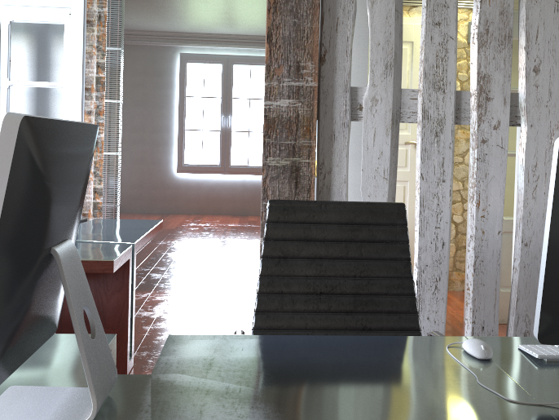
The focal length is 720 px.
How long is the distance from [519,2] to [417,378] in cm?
157

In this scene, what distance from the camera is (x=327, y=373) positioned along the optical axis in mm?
1459

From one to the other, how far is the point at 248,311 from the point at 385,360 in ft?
12.2

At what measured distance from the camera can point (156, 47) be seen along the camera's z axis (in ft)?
39.2

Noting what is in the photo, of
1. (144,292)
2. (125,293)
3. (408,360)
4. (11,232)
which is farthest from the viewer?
(144,292)

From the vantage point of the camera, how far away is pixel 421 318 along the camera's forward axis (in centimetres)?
252

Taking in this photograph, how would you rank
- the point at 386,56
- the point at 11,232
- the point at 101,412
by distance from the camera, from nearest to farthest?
the point at 11,232 < the point at 101,412 < the point at 386,56

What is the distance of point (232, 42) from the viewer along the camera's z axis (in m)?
11.9

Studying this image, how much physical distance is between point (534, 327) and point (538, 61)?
4.35 ft

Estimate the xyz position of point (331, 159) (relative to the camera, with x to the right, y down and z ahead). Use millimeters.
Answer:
(177, -173, 2459)

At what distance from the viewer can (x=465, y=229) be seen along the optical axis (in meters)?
6.07

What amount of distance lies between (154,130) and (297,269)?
1028 cm

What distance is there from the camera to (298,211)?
213 centimetres

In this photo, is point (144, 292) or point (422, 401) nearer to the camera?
point (422, 401)

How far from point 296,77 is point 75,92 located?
3548 mm

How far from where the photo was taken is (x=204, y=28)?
37.0ft

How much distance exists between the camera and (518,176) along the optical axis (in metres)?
2.50

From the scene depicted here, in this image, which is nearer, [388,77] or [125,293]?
[388,77]

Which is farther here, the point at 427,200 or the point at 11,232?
the point at 427,200

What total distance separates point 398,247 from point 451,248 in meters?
4.09

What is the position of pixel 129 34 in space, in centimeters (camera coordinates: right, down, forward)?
(-246, -288, 1182)

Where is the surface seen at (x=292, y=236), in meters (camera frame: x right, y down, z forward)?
(0.04, 0.08, 2.13)

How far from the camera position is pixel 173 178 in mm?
12149
